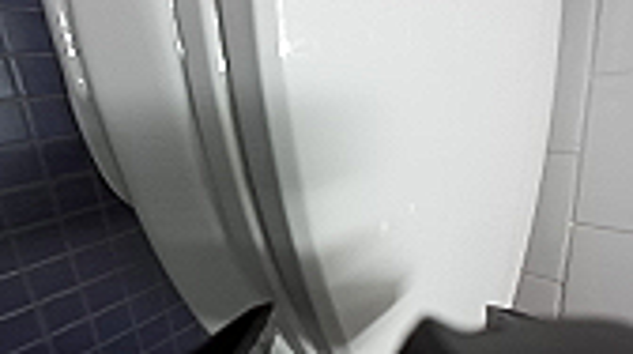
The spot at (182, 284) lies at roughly 0.168 meters from the camera.
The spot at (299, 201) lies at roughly 0.106 meters from the camera.
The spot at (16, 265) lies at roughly 0.419 meters from the camera.
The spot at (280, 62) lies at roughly 0.093 meters from the camera.
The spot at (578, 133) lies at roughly 0.351 meters from the camera.
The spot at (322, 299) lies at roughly 0.122 meters from the camera.
